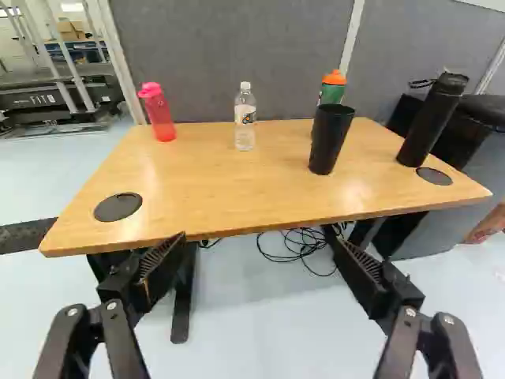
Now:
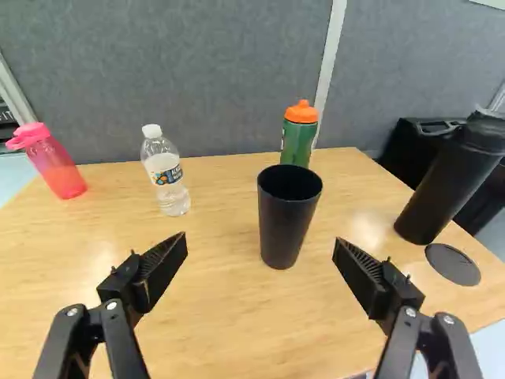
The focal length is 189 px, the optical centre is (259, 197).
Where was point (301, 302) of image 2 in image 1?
[338, 187]
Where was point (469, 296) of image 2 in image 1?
[443, 190]
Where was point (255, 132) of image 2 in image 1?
[289, 102]
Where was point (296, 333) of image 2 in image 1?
[337, 197]
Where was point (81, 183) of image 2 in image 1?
[173, 132]
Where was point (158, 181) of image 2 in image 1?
[243, 121]
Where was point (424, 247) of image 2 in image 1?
[415, 168]
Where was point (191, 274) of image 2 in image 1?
[267, 175]
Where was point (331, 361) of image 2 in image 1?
[358, 207]
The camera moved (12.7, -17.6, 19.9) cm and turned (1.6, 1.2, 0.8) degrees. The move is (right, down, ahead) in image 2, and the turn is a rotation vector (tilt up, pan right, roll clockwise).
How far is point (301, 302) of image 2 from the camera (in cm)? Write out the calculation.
Same point in image 1: (338, 187)
Lens distortion: small
Corrected for the turn = (338, 187) rotated by (-1.6, -1.2, -0.8) degrees = (333, 191)
Parallax in y = 191 - 302 = -111 px
Pixels from centre = 191 - 197 = -6 px
Depth = (focal length × move down - pixels from centre × move ahead) / parallax = (189 × (-17.6) - (-6) × 19.9) / (-111) = (-3326.4 - (-119.4)) / (-111) = -3207 / (-111) = 28.9 cm
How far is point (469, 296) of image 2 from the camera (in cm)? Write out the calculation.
Same point in image 1: (443, 190)
Lens distortion: too large to triangulate
Depth ≈ 29.6 cm
